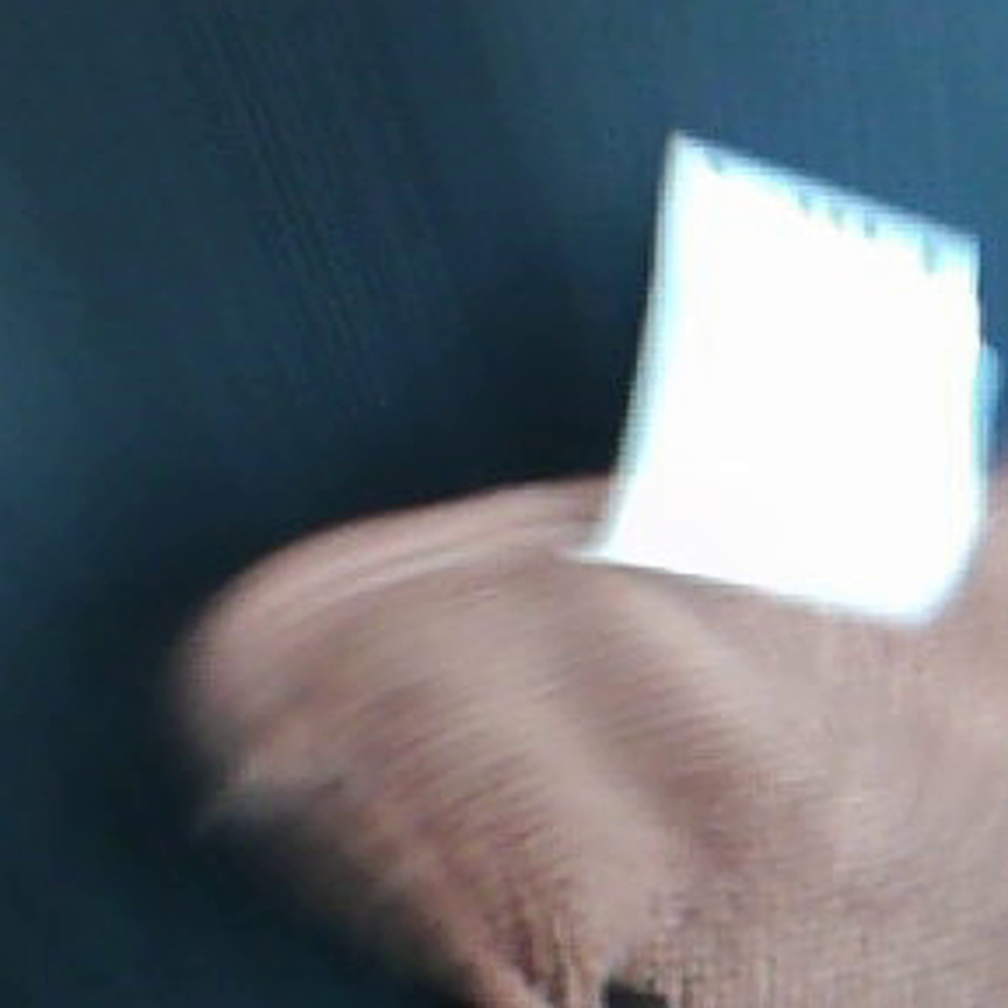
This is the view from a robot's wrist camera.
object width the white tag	3 centimetres
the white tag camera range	15 centimetres
